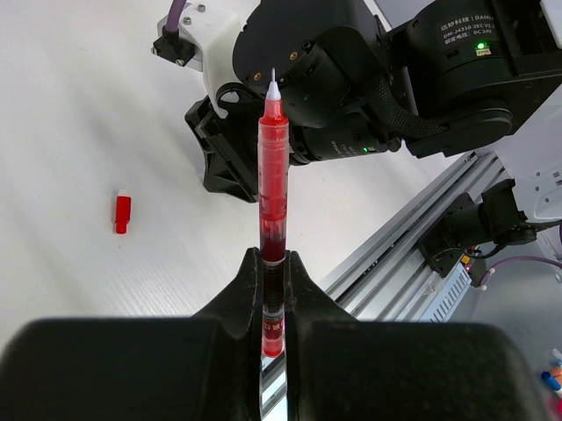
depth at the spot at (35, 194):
28.8 cm.
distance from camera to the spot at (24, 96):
30.7 cm.
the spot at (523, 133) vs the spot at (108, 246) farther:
The spot at (523, 133).
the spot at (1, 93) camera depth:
29.8 cm.
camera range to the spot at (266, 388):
34.0 cm.
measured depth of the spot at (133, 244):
31.6 cm.
